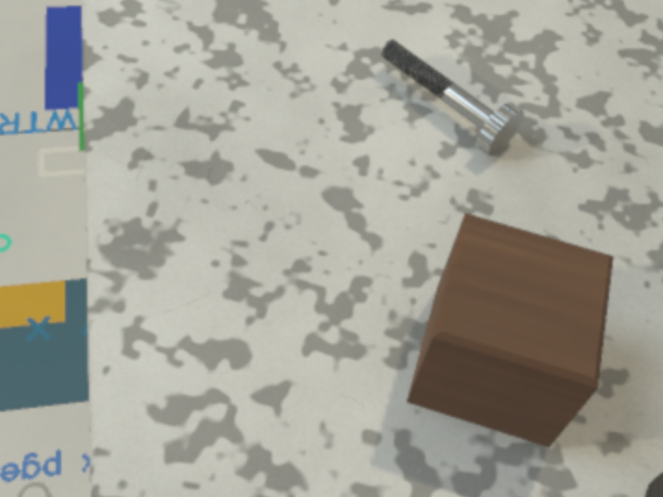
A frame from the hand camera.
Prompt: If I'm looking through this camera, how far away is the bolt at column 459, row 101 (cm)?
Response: 22.2 cm

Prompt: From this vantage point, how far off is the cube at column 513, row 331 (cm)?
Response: 15.7 cm

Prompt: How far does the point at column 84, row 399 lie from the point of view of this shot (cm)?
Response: 17.4 cm

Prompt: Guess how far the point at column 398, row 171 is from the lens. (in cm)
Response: 21.8 cm

